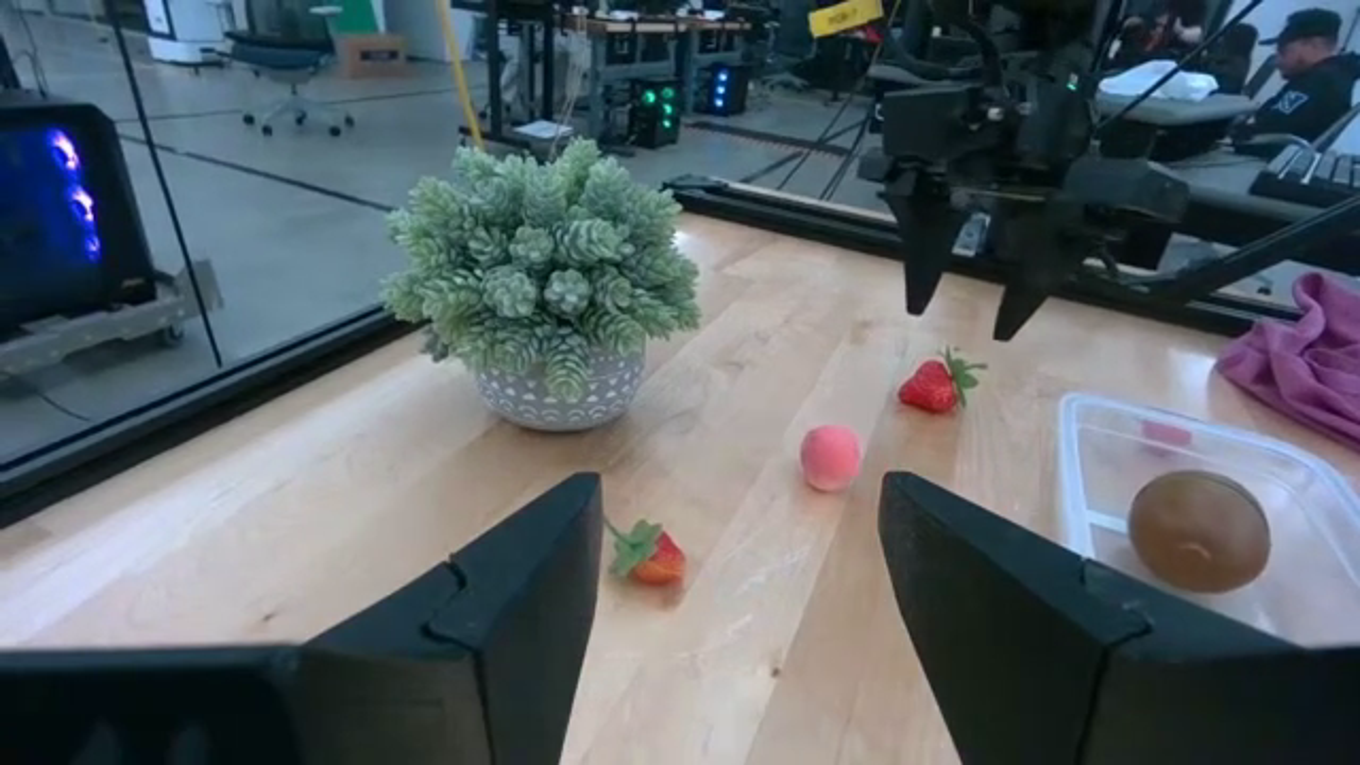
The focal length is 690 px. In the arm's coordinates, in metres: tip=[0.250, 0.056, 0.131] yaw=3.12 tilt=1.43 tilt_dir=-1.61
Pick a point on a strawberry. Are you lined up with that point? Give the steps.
Strawberry: pixel (931, 392)
Spot straight below the gripper: below the picture
Offset right in the picture: about 0.157 m
Offset up in the picture: about 0.289 m
Picture right, in the arm's axes = (cos(yaw), sin(yaw)) = (cos(3.12), sin(3.12)) = (-1.000, 0.022)
Picture up, in the arm's axes = (-sin(yaw), cos(yaw)) = (-0.022, -1.000)
Move = offset right * picture right + offset up * picture up = 0.157 * (-1.000, 0.022) + 0.289 * (-0.022, -1.000) = (-0.163, -0.286) m
New position = tip + move = (0.250, 0.056) + (-0.163, -0.286) = (0.087, -0.230) m
Length of the move = sqrt((-0.163)^2 + (-0.286)^2) = 0.329 m
Lined up (within 0.02 m)? 0.329 >= 0.02, so no
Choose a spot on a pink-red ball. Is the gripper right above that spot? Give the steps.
Pink-red ball: pixel (829, 455)
Spot straight below the gripper: below the picture
Offset right in the picture: about 0.075 m
Offset up in the picture: about 0.200 m
Picture right, in the arm's axes = (cos(yaw), sin(yaw)) = (cos(3.12), sin(3.12)) = (-1.000, 0.022)
Picture up, in the arm's axes = (-sin(yaw), cos(yaw)) = (-0.022, -1.000)
Move = offset right * picture right + offset up * picture up = 0.075 * (-1.000, 0.022) + 0.200 * (-0.022, -1.000) = (-0.079, -0.198) m
New position = tip + move = (0.250, 0.056) + (-0.079, -0.198) = (0.171, -0.142) m
Length of the move = sqrt((-0.079)^2 + (-0.198)^2) = 0.213 m
Lined up (within 0.02 m)? 0.213 >= 0.02, so no
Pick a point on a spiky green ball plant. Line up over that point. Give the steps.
Spiky green ball plant: pixel (549, 277)
Spot straight below the gripper: below the picture
Offset right in the picture: about -0.066 m
Offset up in the picture: about 0.208 m
Picture right, in the arm's axes = (cos(yaw), sin(yaw)) = (cos(3.12), sin(3.12)) = (-1.000, 0.022)
Picture up, in the arm's axes = (-sin(yaw), cos(yaw)) = (-0.022, -1.000)
Move = offset right * picture right + offset up * picture up = -0.066 * (-1.000, 0.022) + 0.208 * (-0.022, -1.000) = (0.061, -0.209) m
New position = tip + move = (0.250, 0.056) + (0.061, -0.209) = (0.311, -0.153) m
Length of the move = sqrt(0.061^2 + (-0.209)^2) = 0.218 m
Lined up before the move (within 0.02 m)? 0.218 >= 0.02, so no
